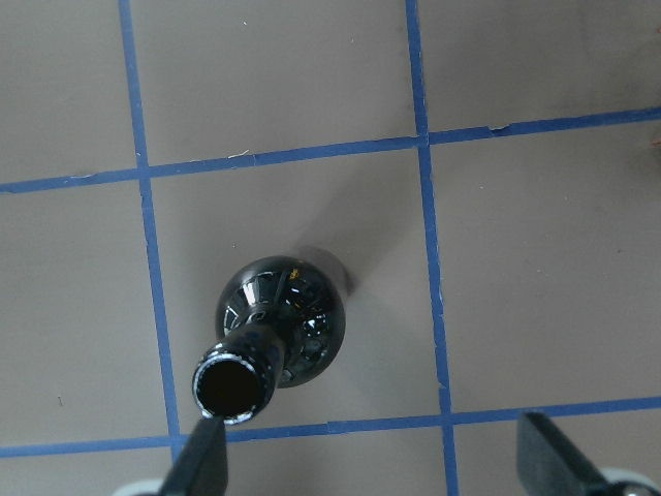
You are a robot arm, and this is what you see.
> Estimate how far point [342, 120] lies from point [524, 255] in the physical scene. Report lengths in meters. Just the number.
0.189
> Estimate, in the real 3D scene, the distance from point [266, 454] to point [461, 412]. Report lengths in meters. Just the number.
0.174
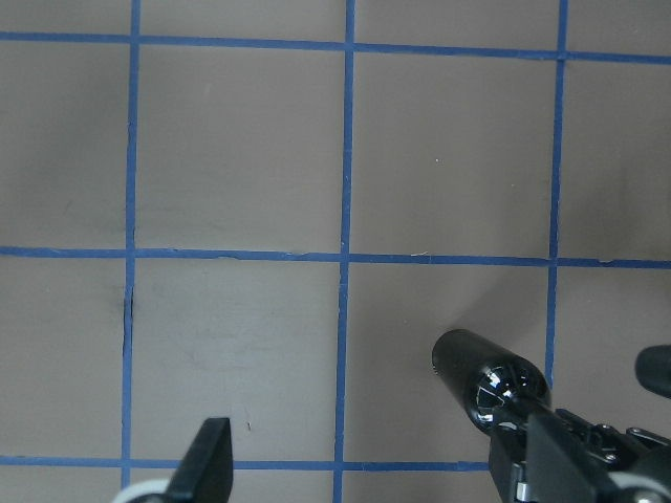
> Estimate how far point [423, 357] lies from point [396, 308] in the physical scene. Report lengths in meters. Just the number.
0.064
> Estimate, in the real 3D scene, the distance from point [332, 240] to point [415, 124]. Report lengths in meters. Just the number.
0.163
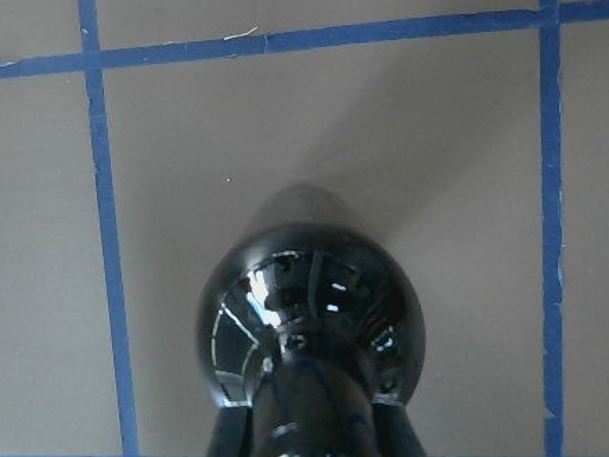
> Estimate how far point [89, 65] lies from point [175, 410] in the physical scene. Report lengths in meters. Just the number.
0.205
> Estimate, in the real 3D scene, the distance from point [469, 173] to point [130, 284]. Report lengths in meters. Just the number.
0.199
